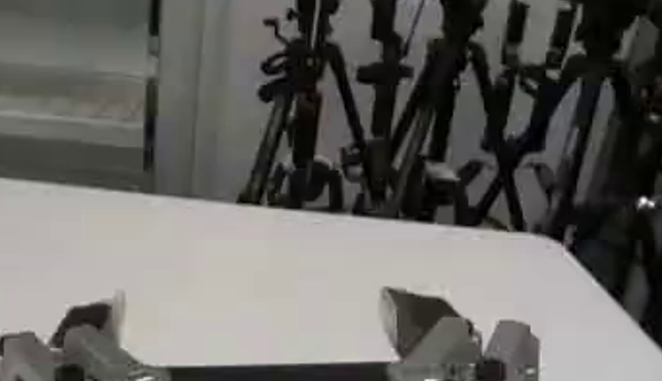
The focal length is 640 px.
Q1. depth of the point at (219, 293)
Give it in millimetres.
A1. I'd say 466 mm.

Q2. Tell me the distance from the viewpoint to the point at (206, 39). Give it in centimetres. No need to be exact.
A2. Close to 151 cm.

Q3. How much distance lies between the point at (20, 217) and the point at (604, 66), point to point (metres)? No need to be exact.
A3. Around 1.05 m.

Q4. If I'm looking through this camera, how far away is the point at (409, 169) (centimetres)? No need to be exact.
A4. Depth: 122 cm.

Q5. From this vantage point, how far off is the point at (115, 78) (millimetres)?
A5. 1330 mm.

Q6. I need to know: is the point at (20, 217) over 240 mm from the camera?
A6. yes

